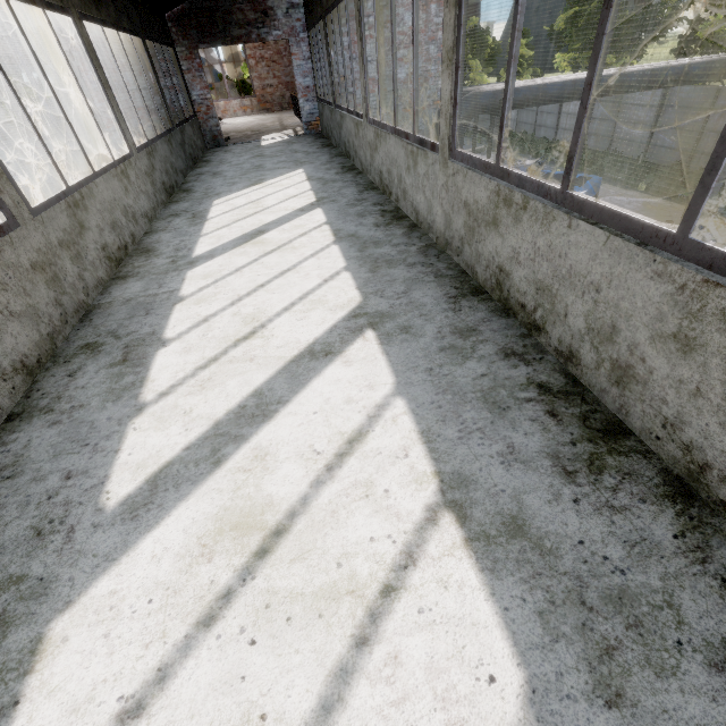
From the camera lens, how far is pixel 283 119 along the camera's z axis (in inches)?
601

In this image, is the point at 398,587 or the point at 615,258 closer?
the point at 398,587

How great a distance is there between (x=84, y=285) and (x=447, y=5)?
3798 millimetres

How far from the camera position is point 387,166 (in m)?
4.96

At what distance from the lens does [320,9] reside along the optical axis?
7.27 metres

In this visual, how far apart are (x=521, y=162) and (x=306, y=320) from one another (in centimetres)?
2773

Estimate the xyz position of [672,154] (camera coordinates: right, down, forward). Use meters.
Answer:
(17.36, -11.69, 20.39)

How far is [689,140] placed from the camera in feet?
63.6

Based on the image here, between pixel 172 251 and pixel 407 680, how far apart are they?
182 inches

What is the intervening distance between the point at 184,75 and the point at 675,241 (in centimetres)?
1253

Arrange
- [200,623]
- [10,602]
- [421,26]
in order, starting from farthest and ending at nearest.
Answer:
[421,26] → [10,602] → [200,623]

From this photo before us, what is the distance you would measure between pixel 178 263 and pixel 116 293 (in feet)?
2.35

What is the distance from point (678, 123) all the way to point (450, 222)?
85.1 ft

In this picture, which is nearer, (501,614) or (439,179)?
(501,614)

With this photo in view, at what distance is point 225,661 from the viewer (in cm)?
123

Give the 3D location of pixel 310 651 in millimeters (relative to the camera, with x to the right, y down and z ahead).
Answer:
(-178, 975, 1226)

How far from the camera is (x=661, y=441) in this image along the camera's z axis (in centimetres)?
163

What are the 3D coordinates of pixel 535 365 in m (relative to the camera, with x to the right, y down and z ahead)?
(1.05, 0.02, 2.20)

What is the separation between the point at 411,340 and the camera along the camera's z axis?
2.52 meters

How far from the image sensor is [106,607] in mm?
1392

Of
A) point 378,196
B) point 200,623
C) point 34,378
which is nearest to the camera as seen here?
point 200,623

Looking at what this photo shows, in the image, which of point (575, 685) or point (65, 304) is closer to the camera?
point (575, 685)

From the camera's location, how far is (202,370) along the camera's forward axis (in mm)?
2482
